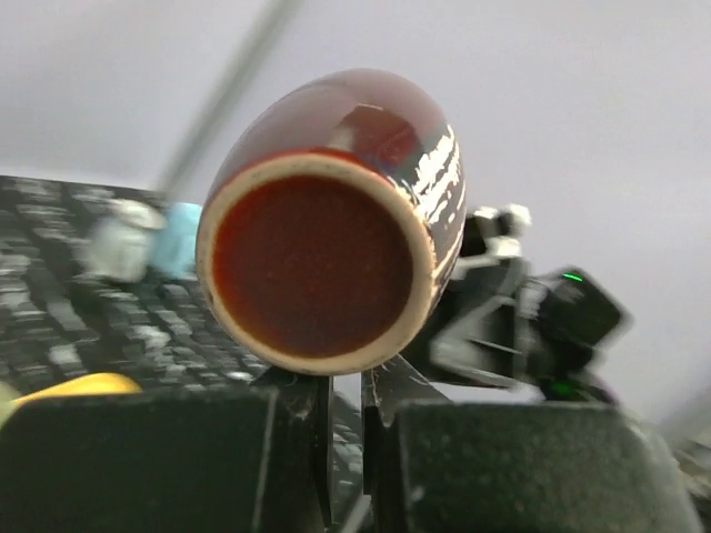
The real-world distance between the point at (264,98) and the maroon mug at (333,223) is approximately 883 mm.
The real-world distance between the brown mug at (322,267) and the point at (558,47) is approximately 771 mm.
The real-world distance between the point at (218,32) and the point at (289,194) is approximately 870 mm.
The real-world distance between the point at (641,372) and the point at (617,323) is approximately 422 mm.
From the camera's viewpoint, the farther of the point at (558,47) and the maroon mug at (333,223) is the point at (558,47).
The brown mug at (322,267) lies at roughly 75 mm from the camera.
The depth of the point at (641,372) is 708 mm.
